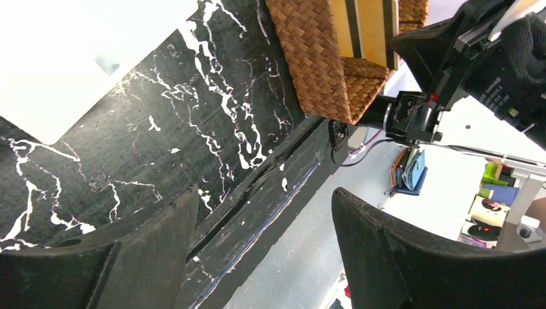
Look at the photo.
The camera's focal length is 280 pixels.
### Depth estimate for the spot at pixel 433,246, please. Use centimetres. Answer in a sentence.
Measured from the camera, the spot at pixel 433,246 is 6.8 centimetres away.

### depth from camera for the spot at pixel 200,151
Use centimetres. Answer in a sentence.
The estimated depth of the spot at pixel 200,151 from the camera is 28.9 centimetres.

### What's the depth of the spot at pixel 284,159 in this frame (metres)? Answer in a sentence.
Relative to the camera, the spot at pixel 284,159 sits at a depth of 0.412 metres.

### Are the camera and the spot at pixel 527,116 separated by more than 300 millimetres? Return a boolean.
False

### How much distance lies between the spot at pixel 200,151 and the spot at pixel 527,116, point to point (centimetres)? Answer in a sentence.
As the crow flies, the spot at pixel 200,151 to the spot at pixel 527,116 is 27.2 centimetres.

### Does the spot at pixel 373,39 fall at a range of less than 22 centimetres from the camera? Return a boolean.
False

